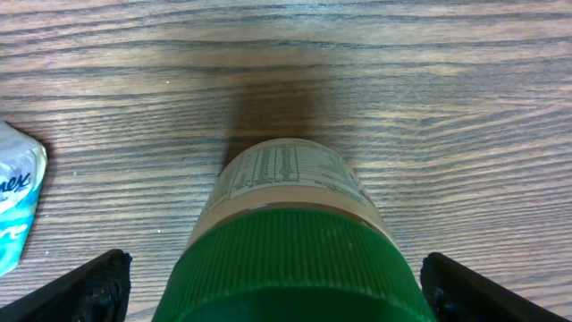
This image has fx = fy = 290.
How far should the end effector advance along its axis to be level with the small tissue pack, in m? -> 0.031
How far do you have to raise or lower the gripper, in its own frame, to point straight at the small tissue pack, in m? -> up by 0.027
Gripper-to-green-lidded jar alignment offset, please. Use m. -> right by 0.002 and up by 0.031
Looking at the gripper, is the small tissue pack off to its left or its right? -> left
